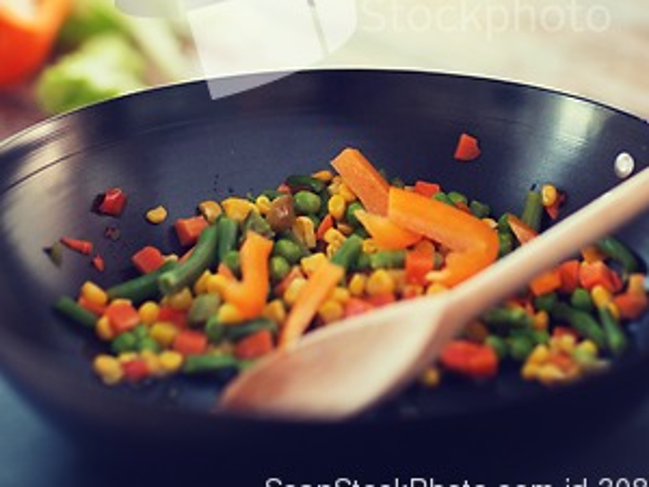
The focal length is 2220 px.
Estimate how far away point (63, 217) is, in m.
0.87
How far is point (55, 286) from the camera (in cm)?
85.2
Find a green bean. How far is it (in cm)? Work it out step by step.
Location: (193, 262)
Opposite edges: (165, 295), (217, 226)
Apparent size = √((217 - 165)² + (295 - 226)²) = 86 px
True size ≈ 3.3 cm
Distance = focal length × true size / apparent size = 2220 × 3.3 / 86 = 85.2 cm
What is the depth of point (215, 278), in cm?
84.1
